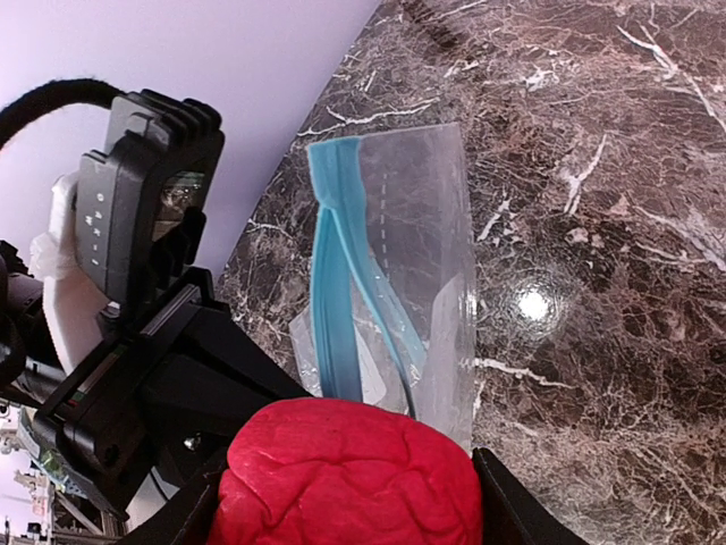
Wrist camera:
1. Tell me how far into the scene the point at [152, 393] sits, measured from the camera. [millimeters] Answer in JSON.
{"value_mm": 103}
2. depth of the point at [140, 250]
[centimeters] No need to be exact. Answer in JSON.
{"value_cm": 8}
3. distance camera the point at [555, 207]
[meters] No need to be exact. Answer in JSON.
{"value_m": 0.25}
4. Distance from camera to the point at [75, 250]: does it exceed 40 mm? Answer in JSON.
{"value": true}
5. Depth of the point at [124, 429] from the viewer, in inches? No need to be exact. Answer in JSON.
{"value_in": 4}
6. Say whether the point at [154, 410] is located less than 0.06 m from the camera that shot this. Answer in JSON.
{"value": false}
